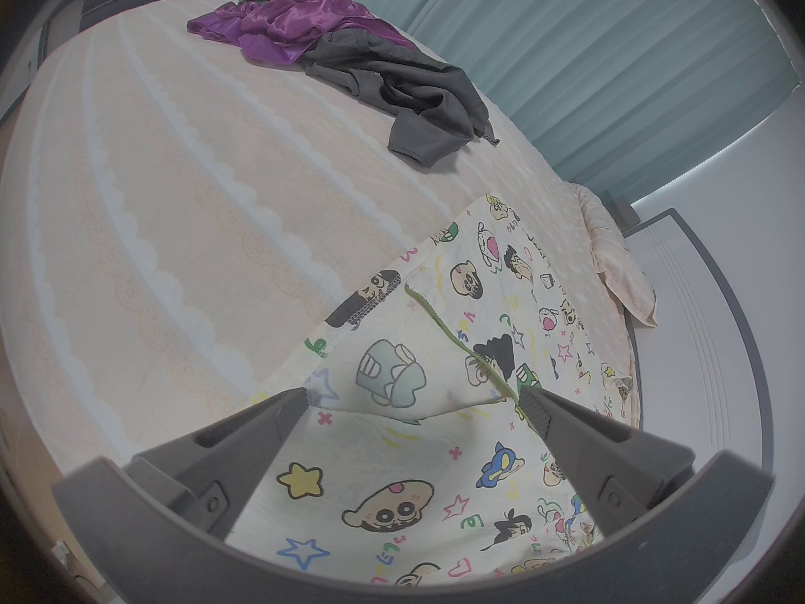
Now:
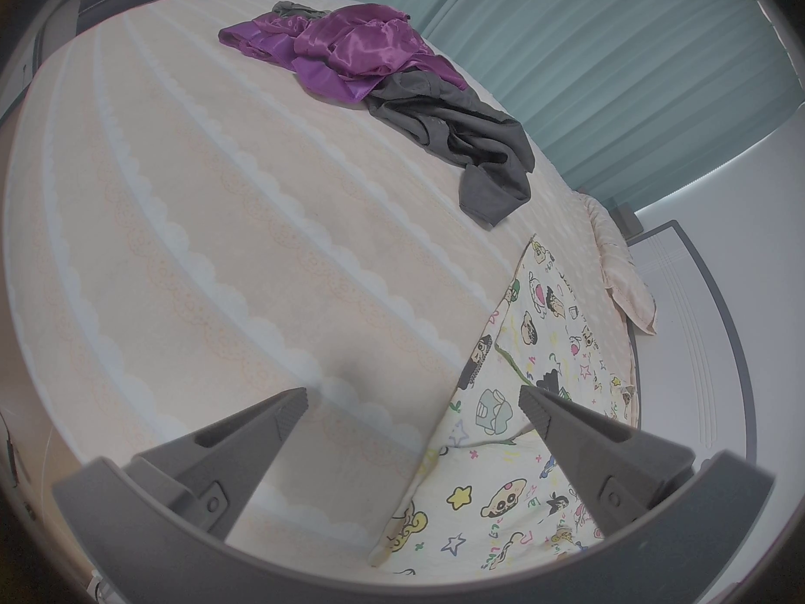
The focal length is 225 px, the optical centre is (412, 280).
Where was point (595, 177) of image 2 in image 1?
[589, 168]
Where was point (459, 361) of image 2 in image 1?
[338, 292]
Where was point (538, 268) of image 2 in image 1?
[495, 223]
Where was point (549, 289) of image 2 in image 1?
[510, 248]
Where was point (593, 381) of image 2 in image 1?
[577, 366]
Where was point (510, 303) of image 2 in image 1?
[438, 243]
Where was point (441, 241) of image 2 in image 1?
[348, 169]
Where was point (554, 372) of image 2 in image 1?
[506, 338]
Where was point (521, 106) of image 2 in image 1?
[509, 97]
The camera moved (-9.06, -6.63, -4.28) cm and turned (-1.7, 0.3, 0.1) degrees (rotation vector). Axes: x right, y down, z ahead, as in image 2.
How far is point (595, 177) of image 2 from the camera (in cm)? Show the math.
Same point in image 1: (589, 168)
Lens distortion: too large to triangulate
Depth by eye ≈ 112.5 cm
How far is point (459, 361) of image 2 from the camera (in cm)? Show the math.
Same point in image 1: (338, 292)
Lens distortion: small
With the camera's turn undone = (338, 292) rotated by (1.7, -0.3, -0.1) degrees = (337, 285)
Disparity in x = 337 − 459 = -122 px
Pixels from centre = 337 − 412 = -75 px
Depth = (focal length × move right − pixels from centre × move ahead) / disparity = (225 × (-9.06) − (-75) × (-4.28)) / (-122) = (-2038.5 − 321) / (-122) = -2359.5 / (-122) = 19.3 cm
